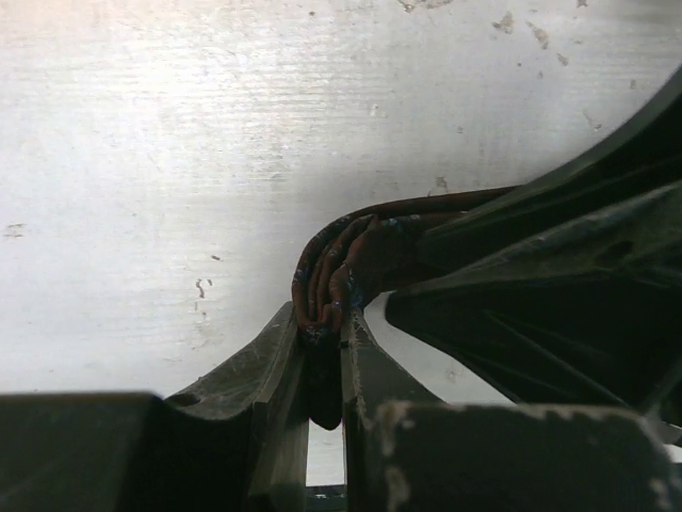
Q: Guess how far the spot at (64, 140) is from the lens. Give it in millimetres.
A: 191
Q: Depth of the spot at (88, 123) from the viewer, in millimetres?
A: 190
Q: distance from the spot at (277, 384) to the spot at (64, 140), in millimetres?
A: 166
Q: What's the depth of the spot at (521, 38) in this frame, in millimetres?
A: 191
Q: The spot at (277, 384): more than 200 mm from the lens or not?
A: No.
